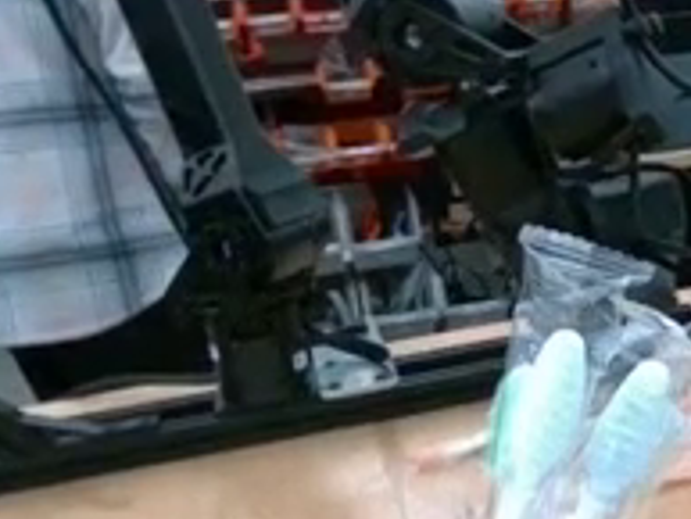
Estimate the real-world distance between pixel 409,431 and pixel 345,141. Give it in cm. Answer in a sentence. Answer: The 3D distance between pixel 409,431 and pixel 345,141 comes to 162.5 centimetres.
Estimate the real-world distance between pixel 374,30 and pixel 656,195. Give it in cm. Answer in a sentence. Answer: The 3D distance between pixel 374,30 and pixel 656,195 comes to 17.8 centimetres.
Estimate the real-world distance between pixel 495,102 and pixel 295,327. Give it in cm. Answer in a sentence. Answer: The 3D distance between pixel 495,102 and pixel 295,327 comes to 21.3 centimetres.
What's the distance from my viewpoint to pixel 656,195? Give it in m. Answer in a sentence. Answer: From where the picture was taken, pixel 656,195 is about 0.647 metres away.
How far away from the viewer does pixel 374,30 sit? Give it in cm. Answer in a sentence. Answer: The camera is separated from pixel 374,30 by 64.9 centimetres.
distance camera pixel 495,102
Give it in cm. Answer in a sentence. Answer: The depth of pixel 495,102 is 62.7 centimetres.
